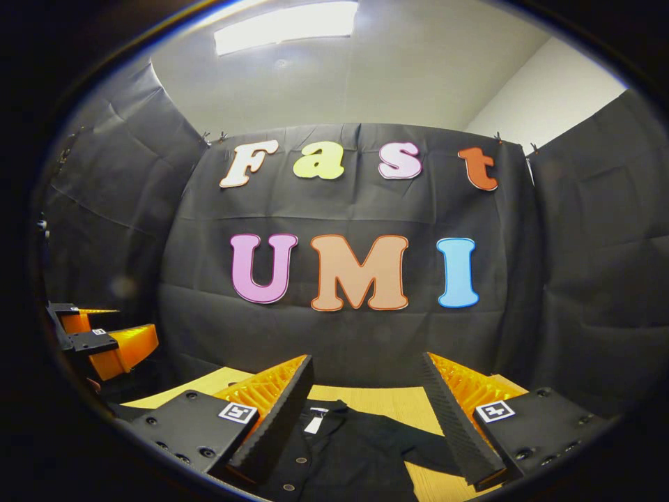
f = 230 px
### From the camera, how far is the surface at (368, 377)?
The camera sees the surface at (368, 377) at a depth of 71.0 centimeters.

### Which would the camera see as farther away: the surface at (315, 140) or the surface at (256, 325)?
Comparing the surface at (256, 325) and the surface at (315, 140), the more distant object is the surface at (315, 140).

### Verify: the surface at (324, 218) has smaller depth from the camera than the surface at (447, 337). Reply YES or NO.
NO

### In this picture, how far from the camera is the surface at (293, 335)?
The depth at the surface at (293, 335) is 77.9 centimeters.

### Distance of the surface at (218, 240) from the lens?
In camera coordinates, the surface at (218, 240) has a depth of 88.4 centimeters.

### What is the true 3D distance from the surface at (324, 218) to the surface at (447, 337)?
Measured point to point, the surface at (324, 218) and the surface at (447, 337) are 69.5 centimeters apart.

